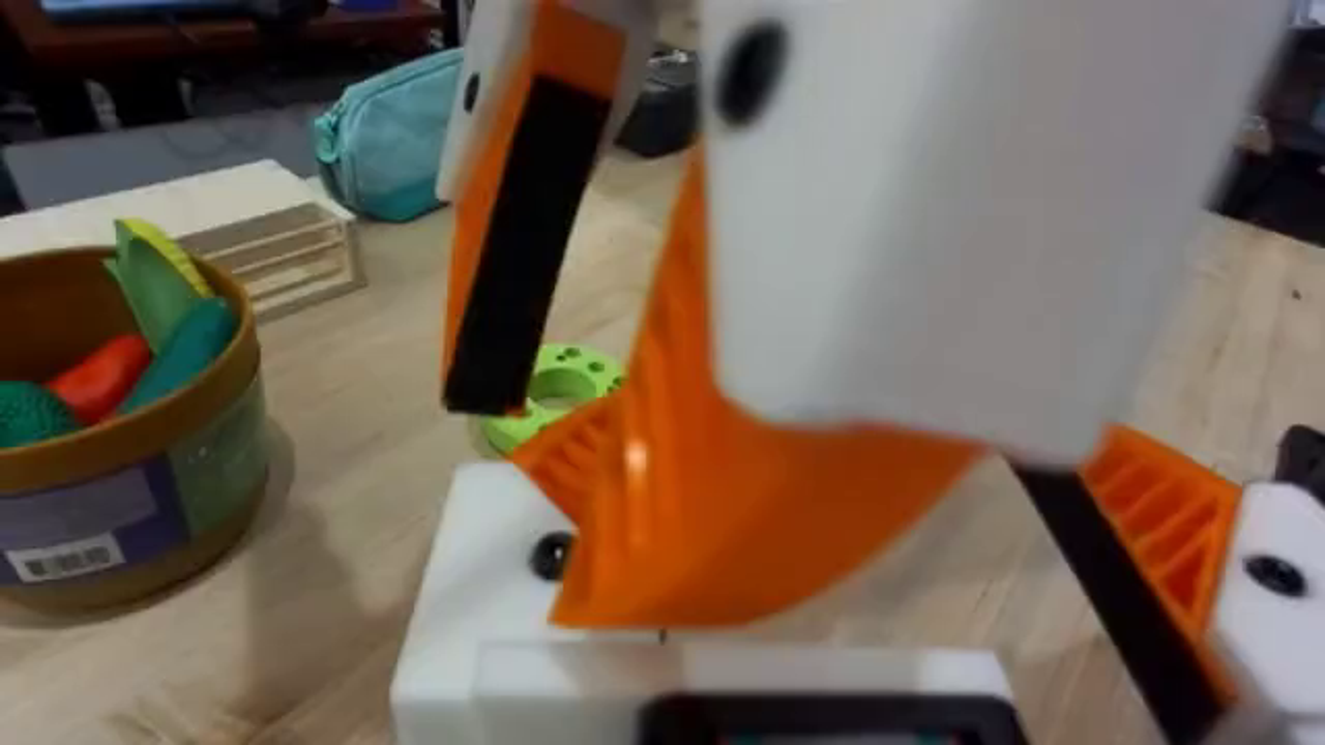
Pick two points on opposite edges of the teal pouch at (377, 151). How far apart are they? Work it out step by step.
Physical size: about 11.2 cm
Edges: (367, 217), (391, 70)
Apparent size = sqrt((391 - 367)^2 + (217 - 70)^2) = 149 px
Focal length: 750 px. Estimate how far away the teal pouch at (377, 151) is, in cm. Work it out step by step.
Depth = focal length * physical size / apparent size = 750 * 11.2 / 149 = 56.4 cm
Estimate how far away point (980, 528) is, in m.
0.394
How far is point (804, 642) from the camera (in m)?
0.329
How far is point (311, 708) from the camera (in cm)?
28.4
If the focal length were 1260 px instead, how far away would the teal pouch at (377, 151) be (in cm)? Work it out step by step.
Depth = focal length * physical size / apparent size = 1260 * 11.2 / 149 = 94.7 cm
